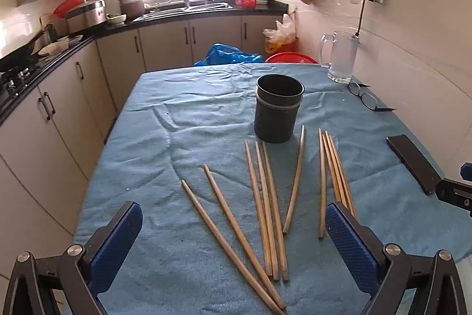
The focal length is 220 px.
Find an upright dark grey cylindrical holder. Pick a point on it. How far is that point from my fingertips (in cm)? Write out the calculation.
Where the fingertips would meet: pixel (234, 196), depth ≈ 13.1 cm
Upright dark grey cylindrical holder: pixel (278, 108), depth ≈ 33.0 cm
Forward = object depth − fingertip depth = 33.0 − 13.1 = 19.9 cm
Right of the fingertips ≈ 6.9 cm
Down from the fingertips ≈ -8.5 cm
Distance = √(forward² + right² + down²) = √(19.9² + 6.9² + (-8.5)²) = 22.7 cm
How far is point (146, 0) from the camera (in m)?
1.609
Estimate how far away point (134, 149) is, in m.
0.369
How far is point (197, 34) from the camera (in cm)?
137.6
